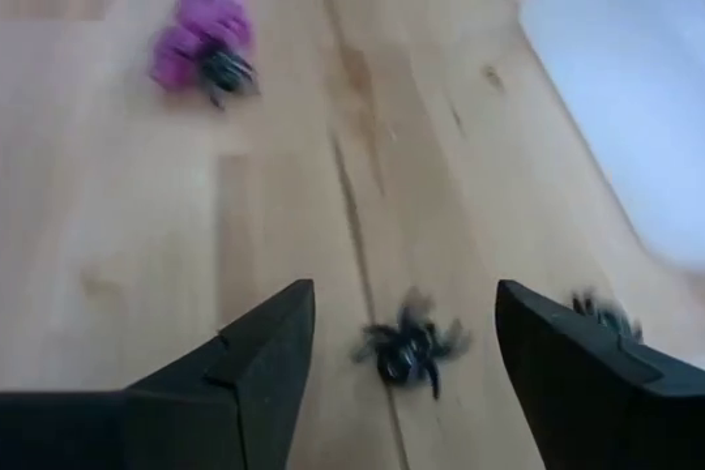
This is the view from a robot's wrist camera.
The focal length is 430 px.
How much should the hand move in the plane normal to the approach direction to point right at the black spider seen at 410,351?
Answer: Right 0.1 cm, then down 2.1 cm
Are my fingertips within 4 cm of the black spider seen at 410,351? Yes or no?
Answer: Yes
